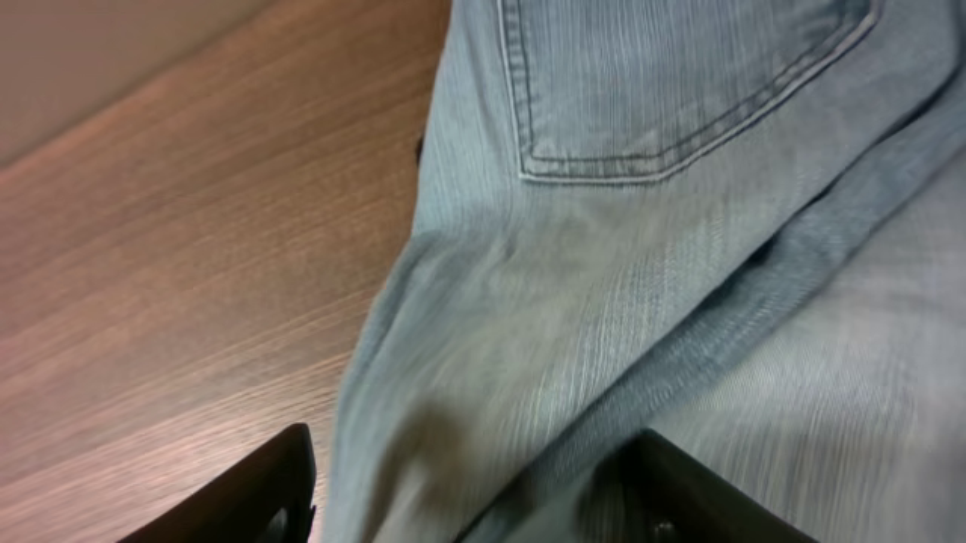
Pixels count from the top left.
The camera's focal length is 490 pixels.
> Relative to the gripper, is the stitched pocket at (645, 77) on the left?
No
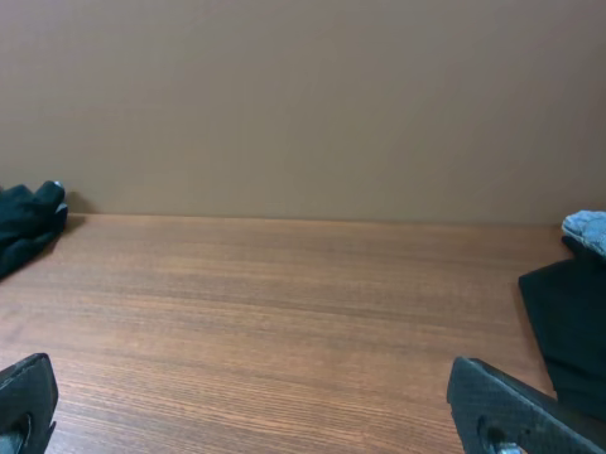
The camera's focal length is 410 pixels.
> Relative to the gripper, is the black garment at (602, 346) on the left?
No
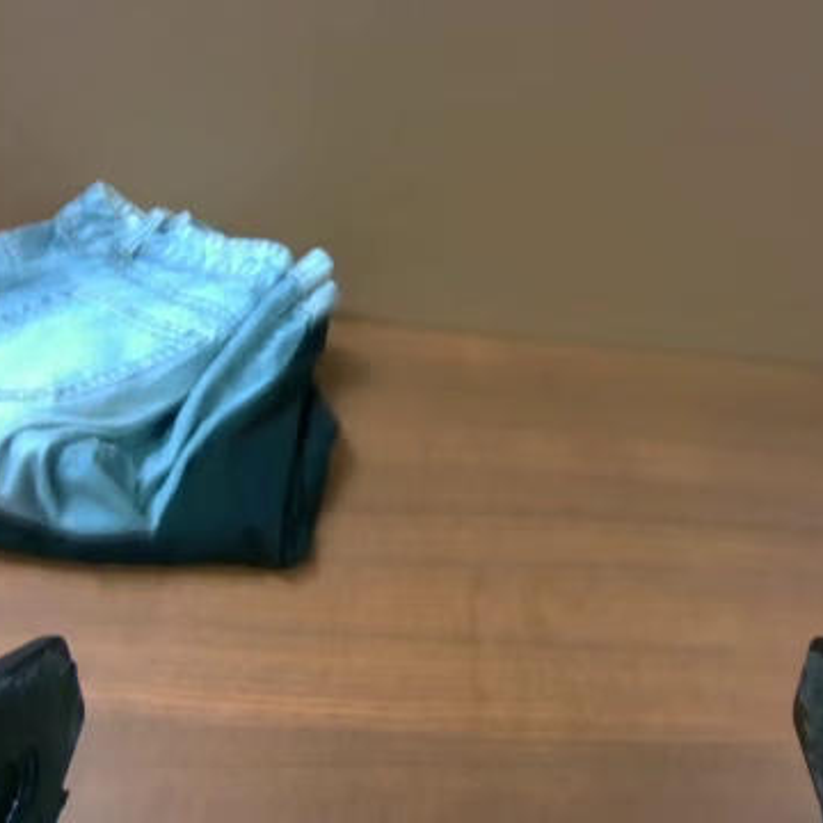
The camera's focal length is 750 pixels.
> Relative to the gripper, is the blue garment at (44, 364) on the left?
Yes
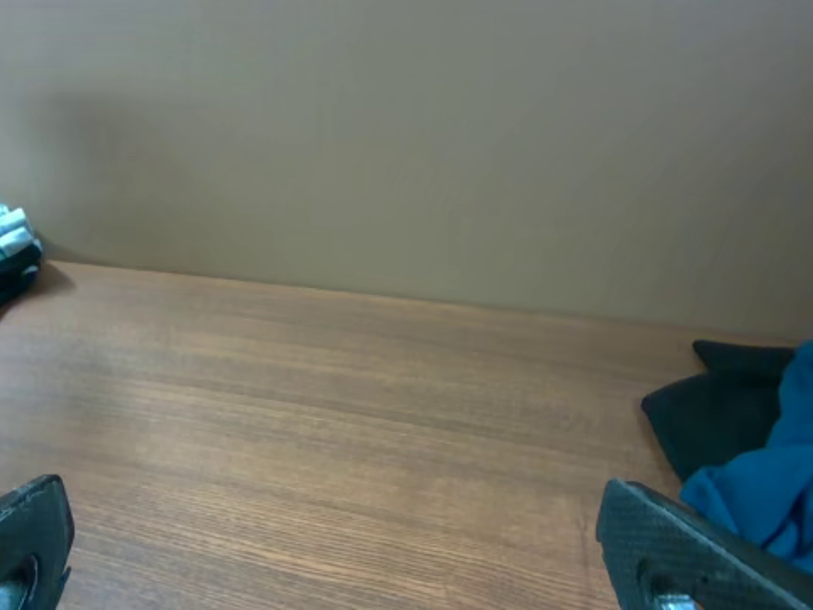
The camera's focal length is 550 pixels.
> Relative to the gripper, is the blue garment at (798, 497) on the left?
No
